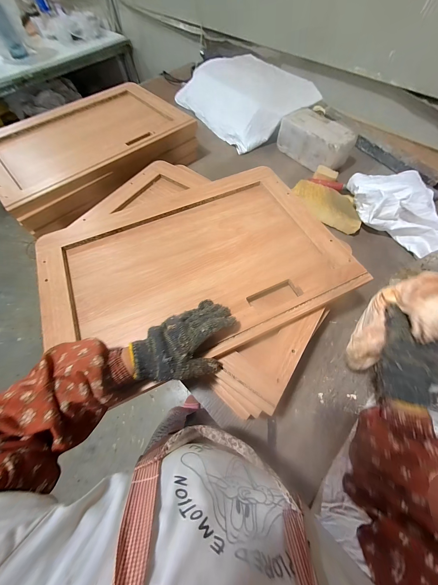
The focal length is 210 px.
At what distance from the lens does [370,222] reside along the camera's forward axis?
0.550 m

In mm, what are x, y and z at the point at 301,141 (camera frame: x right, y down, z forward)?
(263, -484, 661)

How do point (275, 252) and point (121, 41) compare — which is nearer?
point (275, 252)

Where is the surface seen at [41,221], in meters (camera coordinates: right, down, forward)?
(-0.464, -0.186, 0.538)

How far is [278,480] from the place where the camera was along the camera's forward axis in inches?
9.51

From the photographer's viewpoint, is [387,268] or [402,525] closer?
[402,525]

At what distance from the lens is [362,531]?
9.90 inches

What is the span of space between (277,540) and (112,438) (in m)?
1.220

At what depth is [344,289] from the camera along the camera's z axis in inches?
15.12

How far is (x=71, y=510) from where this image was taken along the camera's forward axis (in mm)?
171

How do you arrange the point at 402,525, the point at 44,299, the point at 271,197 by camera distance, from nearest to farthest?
the point at 402,525
the point at 44,299
the point at 271,197

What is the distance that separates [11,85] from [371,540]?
200.7 centimetres

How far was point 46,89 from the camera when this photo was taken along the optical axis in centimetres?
136.4

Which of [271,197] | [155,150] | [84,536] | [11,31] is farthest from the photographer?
[11,31]

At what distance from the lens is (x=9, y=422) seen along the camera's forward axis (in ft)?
0.692

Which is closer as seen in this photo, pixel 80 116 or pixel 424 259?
pixel 424 259

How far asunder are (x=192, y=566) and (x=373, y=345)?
1.053 ft

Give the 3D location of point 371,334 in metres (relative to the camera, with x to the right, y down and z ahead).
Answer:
(0.228, 0.062, 0.308)

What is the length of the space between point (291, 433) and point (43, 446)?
1.233 feet

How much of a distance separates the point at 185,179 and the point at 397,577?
0.724m

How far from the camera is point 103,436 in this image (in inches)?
41.74

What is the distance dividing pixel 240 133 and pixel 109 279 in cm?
70.2

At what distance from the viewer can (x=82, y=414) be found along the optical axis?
256 millimetres
